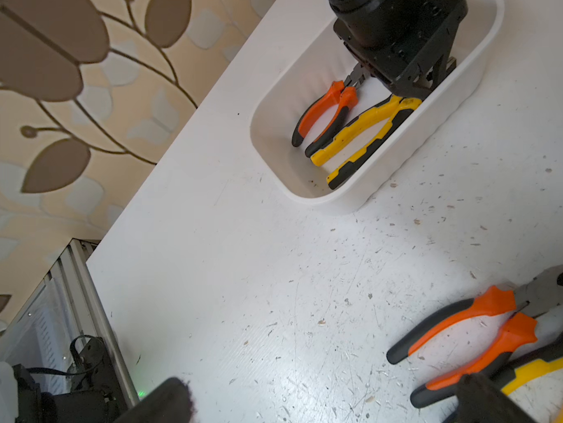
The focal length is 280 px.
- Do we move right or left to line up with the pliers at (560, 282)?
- Aligning the TCP with the pliers at (560, 282) requires a shift to the right.
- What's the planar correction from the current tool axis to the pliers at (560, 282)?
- In the gripper's own frame, pointing the fingers straight at the pliers at (560, 282) calls for a shift of 17.7 centimetres right and 3.1 centimetres down.
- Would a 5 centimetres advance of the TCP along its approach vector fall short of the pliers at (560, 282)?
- Yes
